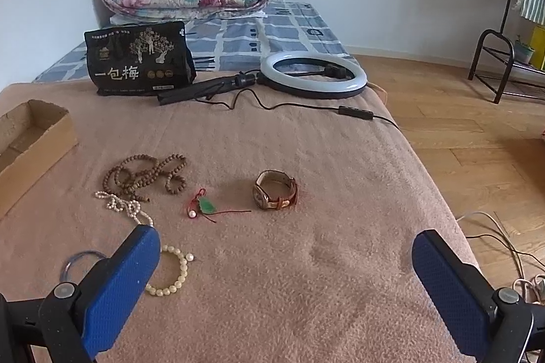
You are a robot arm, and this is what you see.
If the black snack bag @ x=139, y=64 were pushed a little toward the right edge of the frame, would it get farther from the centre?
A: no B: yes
A
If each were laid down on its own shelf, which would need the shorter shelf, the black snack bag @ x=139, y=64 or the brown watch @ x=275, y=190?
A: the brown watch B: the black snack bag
A
